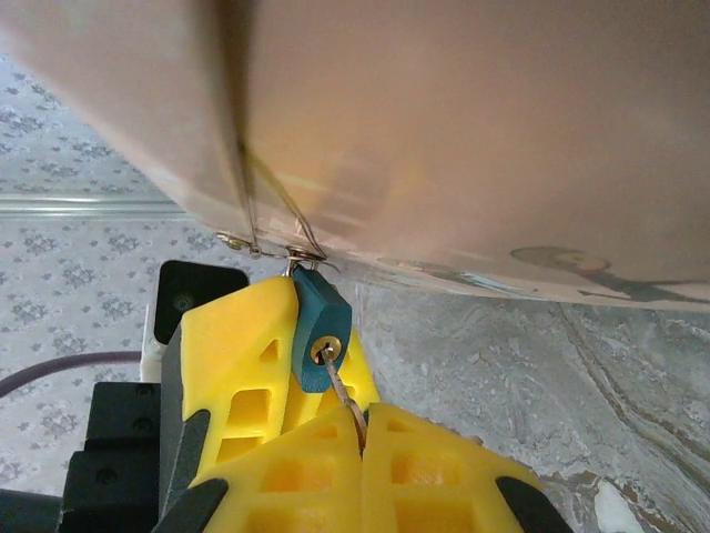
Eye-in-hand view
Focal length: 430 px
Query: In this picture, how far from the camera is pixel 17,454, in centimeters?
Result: ~62 centimeters.
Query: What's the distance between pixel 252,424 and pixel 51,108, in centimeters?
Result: ~62 centimeters.
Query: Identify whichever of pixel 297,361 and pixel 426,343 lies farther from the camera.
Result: Pixel 426,343.
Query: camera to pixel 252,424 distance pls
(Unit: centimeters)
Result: ~11 centimeters.
